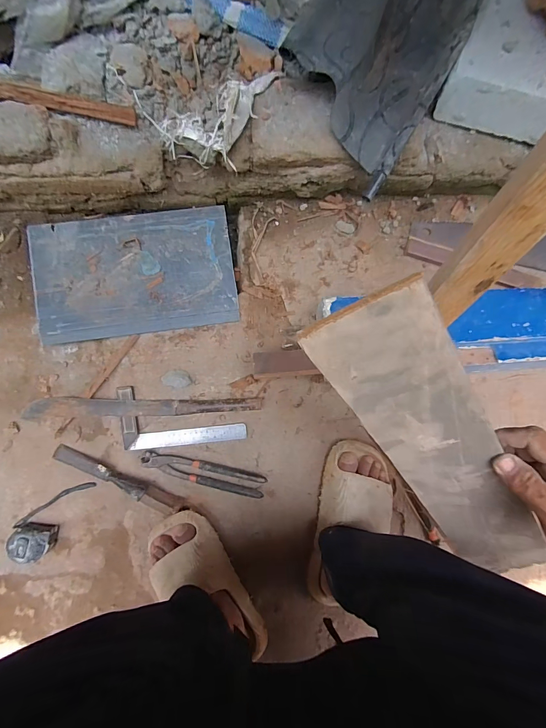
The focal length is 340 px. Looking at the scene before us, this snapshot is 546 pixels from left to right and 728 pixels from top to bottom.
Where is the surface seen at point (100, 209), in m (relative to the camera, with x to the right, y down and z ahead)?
(-0.309, -0.274, 0.615)

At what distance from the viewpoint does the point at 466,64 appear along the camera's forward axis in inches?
18.62

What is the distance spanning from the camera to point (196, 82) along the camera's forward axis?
0.487m

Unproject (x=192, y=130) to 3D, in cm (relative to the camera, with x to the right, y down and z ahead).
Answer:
(-11.2, -32.0, 48.0)

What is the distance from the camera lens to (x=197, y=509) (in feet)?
1.920

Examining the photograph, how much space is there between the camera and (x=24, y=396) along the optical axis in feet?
1.956

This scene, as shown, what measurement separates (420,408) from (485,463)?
0.341 feet

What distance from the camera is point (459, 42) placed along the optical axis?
468 millimetres

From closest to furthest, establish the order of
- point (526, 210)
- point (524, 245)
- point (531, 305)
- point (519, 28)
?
point (526, 210)
point (524, 245)
point (519, 28)
point (531, 305)

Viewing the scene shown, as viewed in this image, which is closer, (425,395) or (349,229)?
(425,395)

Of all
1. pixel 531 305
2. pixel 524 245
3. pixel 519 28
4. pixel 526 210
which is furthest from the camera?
pixel 531 305

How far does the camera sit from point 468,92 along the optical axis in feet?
1.622

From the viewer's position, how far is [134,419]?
597 mm

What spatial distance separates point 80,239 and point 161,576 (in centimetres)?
59.6

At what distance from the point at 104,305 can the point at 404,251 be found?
1.818 ft

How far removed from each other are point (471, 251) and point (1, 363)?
0.727m

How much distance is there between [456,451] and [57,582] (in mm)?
686

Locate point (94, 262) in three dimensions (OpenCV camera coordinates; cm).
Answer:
(-31.6, -17.6, 60.3)

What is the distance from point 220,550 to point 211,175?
25.07 inches

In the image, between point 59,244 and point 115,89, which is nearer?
point 115,89

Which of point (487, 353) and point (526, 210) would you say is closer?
point (526, 210)

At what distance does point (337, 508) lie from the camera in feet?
1.830

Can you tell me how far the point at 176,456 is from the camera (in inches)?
23.18
